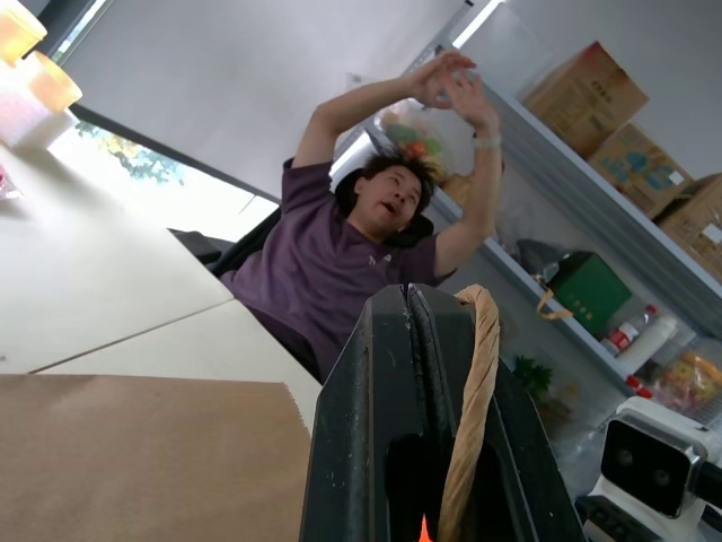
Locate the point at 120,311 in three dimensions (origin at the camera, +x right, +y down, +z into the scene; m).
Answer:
(-0.232, 0.040, 0.429)

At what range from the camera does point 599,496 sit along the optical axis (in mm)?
235

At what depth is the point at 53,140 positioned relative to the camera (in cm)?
56.3

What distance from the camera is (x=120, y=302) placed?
0.44m

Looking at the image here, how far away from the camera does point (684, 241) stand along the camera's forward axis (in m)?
1.39

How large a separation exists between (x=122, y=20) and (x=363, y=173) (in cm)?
56.5

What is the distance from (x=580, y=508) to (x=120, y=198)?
0.64m

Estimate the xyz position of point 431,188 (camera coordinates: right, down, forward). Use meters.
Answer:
(0.170, -0.194, 1.056)

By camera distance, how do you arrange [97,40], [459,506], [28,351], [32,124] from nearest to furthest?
[459,506] → [28,351] → [32,124] → [97,40]

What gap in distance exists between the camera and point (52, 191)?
1.647ft

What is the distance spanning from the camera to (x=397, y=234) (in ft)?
3.42

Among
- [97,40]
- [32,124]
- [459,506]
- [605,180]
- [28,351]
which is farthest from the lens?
[605,180]

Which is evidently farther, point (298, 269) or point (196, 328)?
point (298, 269)

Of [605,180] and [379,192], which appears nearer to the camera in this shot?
[379,192]

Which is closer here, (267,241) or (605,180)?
(267,241)

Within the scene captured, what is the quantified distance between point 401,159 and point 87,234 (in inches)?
28.03

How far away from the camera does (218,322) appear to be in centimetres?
56.5

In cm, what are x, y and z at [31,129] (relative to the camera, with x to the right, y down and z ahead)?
(-37.6, -16.1, 50.5)

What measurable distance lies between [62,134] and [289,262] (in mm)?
491

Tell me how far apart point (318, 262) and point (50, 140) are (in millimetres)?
527

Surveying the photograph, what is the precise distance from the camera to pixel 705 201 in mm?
1377

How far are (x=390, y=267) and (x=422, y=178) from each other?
0.23 metres

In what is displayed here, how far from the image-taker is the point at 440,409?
62 millimetres
